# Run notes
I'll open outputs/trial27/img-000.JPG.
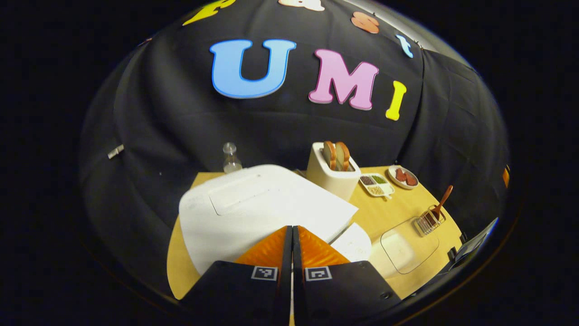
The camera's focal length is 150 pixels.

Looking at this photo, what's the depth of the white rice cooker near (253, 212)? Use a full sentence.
The white rice cooker near (253, 212) sits 18.6 centimetres from the camera.
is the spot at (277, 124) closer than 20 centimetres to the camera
No
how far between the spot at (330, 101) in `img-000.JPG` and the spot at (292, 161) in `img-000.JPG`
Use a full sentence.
Measured point to point, the spot at (330, 101) in `img-000.JPG` and the spot at (292, 161) in `img-000.JPG` are 35.4 centimetres apart.
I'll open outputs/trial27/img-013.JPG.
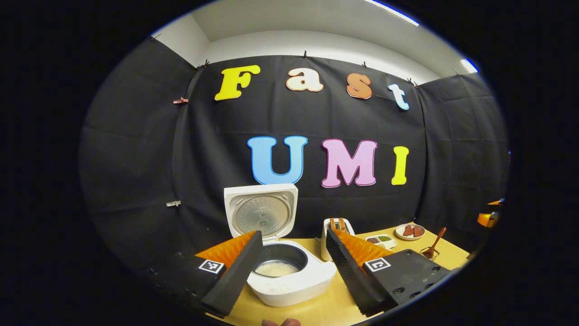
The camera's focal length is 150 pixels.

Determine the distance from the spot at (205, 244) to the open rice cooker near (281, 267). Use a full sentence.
The real-world distance between the spot at (205, 244) and the open rice cooker near (281, 267) is approximately 65.7 centimetres.
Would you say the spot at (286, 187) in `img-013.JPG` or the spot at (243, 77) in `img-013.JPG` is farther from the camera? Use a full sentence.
As for the spot at (286, 187) in `img-013.JPG` and the spot at (243, 77) in `img-013.JPG`, the farther away is the spot at (243, 77) in `img-013.JPG`.
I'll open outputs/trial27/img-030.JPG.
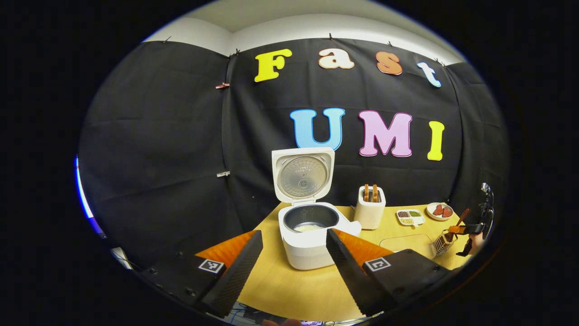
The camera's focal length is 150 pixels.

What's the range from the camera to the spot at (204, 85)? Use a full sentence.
The distance from the camera to the spot at (204, 85) is 72.4 centimetres.
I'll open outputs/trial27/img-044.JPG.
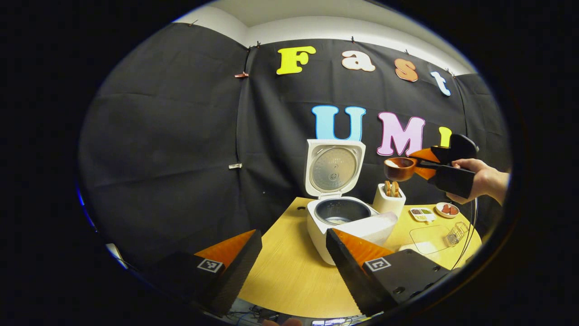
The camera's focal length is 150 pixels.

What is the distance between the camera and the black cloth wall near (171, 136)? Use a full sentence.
Along the camera's viewing axis, the black cloth wall near (171, 136) is 49.1 centimetres out.
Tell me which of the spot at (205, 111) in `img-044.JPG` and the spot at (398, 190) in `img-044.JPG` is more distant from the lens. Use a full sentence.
Out of the spot at (205, 111) in `img-044.JPG` and the spot at (398, 190) in `img-044.JPG`, the one further from the camera is the spot at (205, 111) in `img-044.JPG`.
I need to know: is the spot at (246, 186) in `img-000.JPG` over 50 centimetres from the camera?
No
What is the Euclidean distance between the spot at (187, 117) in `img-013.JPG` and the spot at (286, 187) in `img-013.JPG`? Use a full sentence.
Measured point to point, the spot at (187, 117) in `img-013.JPG` and the spot at (286, 187) in `img-013.JPG` are 86.4 centimetres apart.
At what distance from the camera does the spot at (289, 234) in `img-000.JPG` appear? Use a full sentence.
The camera's distance to the spot at (289, 234) in `img-000.JPG` comes out to 12.8 centimetres.
